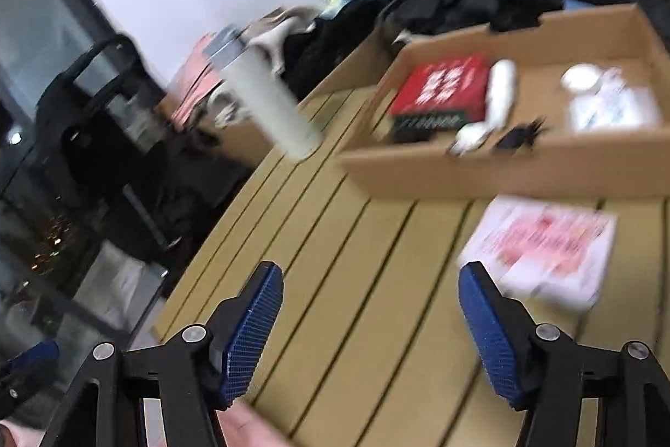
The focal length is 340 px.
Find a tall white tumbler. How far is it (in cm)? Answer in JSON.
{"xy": [244, 70], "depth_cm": 40.8}
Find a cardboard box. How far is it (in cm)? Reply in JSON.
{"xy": [645, 162], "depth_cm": 17.2}
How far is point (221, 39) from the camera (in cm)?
37.9
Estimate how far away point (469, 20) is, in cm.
52.4
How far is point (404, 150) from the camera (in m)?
0.277
